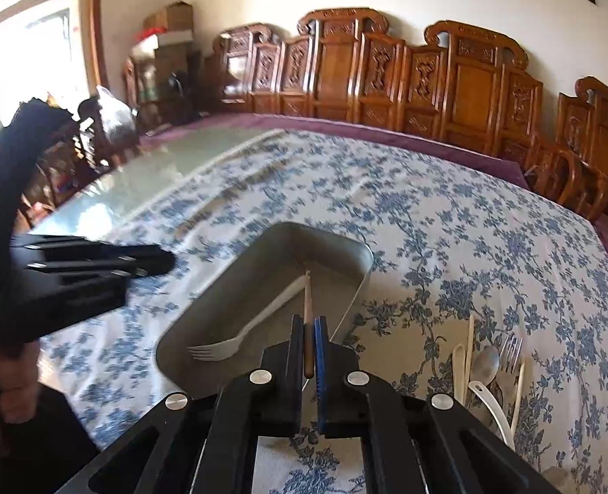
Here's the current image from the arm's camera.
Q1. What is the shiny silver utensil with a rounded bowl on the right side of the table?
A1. a spoon

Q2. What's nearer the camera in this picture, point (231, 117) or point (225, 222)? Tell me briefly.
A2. Point (225, 222).

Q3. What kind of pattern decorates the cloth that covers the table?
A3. blue floral on white

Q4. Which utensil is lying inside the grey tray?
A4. a white fork

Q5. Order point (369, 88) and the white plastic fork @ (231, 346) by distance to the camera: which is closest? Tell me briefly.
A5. Pretty sure it's the white plastic fork @ (231, 346).

